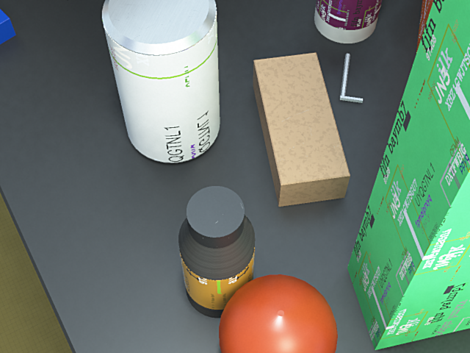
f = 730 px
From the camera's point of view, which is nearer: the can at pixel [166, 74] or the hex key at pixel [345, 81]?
the can
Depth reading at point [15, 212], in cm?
49.1 centimeters
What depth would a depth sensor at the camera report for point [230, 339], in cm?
39.2 centimeters
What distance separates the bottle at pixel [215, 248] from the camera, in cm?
38.3 centimeters
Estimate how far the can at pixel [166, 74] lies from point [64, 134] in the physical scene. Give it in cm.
13.2 centimeters
